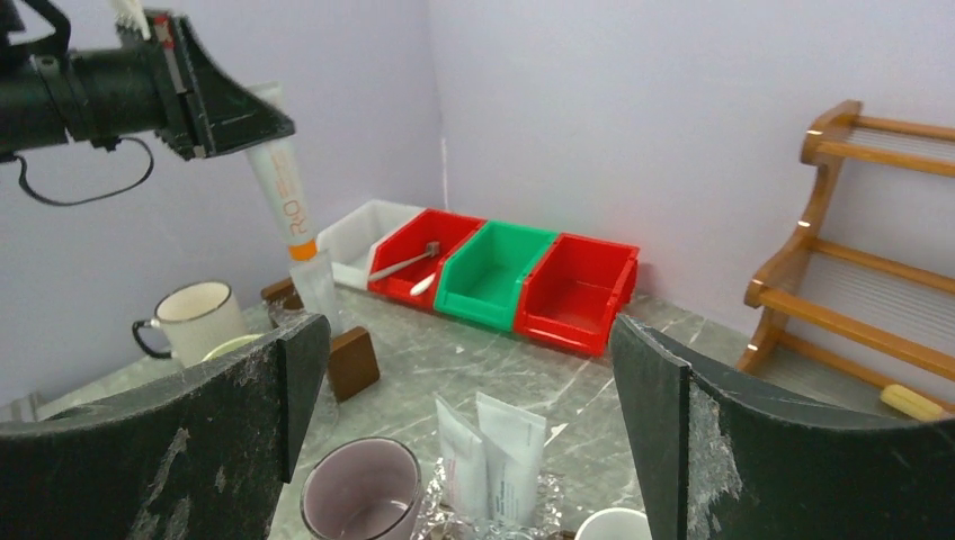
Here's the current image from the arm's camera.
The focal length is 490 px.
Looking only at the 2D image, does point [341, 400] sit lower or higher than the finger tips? Lower
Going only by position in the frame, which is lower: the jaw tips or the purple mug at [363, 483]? The purple mug at [363, 483]
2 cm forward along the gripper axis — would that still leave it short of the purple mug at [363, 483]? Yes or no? Yes
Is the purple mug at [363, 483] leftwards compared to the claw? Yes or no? Yes
